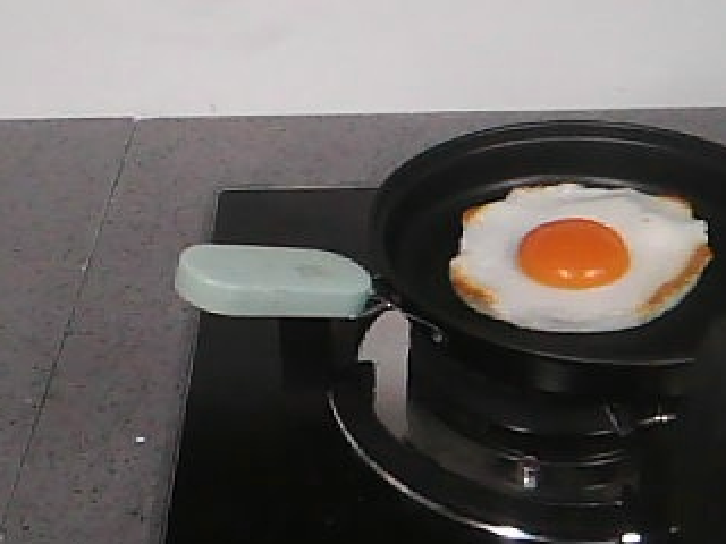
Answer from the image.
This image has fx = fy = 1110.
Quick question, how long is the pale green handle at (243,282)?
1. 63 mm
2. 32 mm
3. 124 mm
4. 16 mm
1.
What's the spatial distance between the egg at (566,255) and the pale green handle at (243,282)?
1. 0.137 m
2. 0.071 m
1.
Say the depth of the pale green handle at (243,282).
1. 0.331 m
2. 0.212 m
1.
